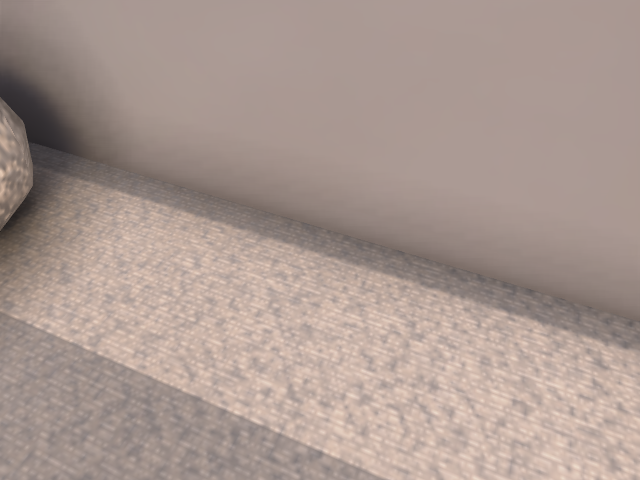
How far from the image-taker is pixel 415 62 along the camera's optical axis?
161 millimetres

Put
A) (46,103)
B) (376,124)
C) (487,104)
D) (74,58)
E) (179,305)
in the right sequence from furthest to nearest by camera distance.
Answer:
(46,103), (74,58), (179,305), (376,124), (487,104)

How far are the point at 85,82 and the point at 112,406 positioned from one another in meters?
0.156

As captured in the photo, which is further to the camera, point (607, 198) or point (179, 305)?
point (179, 305)

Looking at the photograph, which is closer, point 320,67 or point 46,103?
point 320,67

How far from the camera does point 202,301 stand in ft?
0.678

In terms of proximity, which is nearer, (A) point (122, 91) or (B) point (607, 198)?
(B) point (607, 198)

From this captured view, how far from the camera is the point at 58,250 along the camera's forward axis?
22.8 cm

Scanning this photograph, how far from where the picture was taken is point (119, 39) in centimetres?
20.7

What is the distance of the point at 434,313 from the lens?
0.660 ft

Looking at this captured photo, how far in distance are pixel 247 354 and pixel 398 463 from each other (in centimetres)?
6.9

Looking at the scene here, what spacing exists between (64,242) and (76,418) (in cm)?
9.5

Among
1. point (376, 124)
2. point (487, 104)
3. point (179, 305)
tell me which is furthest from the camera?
point (179, 305)

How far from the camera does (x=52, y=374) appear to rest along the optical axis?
0.183 m

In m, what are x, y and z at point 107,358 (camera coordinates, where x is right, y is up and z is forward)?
(-0.084, -0.047, 0.188)

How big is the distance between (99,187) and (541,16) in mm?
224

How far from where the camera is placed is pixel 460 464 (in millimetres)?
159

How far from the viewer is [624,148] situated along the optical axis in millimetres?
153

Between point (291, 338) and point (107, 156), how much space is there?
0.158 metres

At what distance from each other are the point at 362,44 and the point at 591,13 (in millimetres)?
69

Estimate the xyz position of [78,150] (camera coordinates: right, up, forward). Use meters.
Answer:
(-0.140, 0.052, 0.276)

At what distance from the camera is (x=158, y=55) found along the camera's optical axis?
0.204 metres

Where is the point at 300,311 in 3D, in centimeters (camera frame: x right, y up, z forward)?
(-0.8, -3.0, 20.3)
